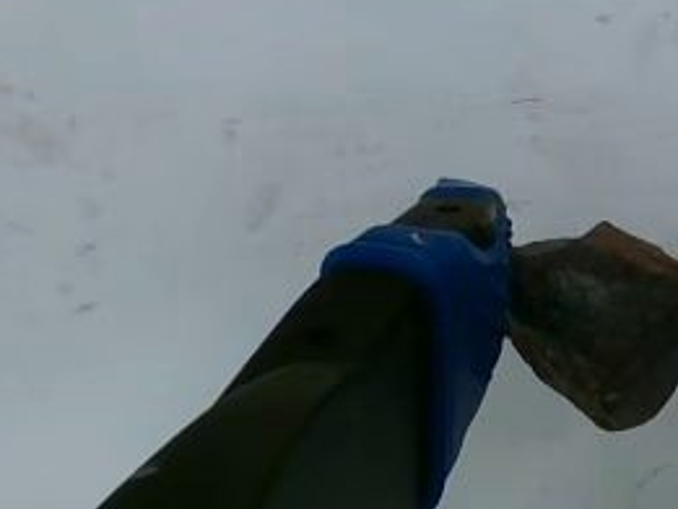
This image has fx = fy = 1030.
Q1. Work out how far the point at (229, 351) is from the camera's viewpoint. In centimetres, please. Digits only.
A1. 17.7

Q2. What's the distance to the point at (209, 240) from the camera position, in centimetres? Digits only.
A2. 17.0

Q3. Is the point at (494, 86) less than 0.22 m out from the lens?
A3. yes

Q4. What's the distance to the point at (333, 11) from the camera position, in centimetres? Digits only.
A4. 15.1

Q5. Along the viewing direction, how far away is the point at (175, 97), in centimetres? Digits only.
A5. 16.2

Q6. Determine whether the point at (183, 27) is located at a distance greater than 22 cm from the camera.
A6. no

